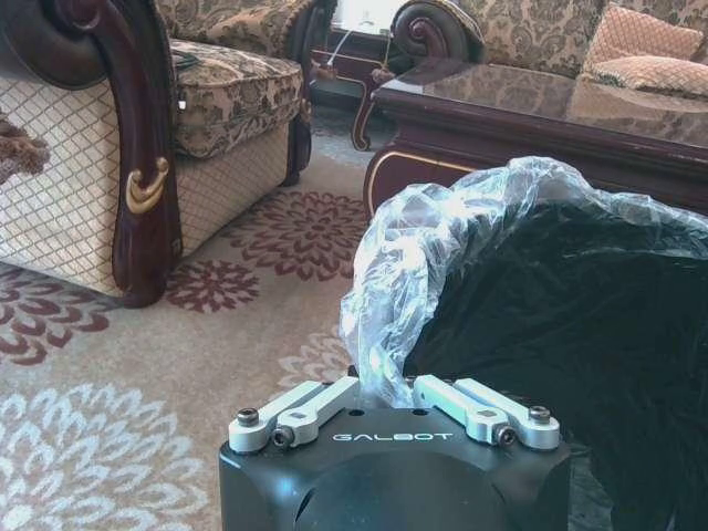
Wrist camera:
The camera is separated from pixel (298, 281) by 113.4 cm.
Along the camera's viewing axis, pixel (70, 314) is 91.3 cm out.
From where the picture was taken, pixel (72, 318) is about 90.4 cm away.
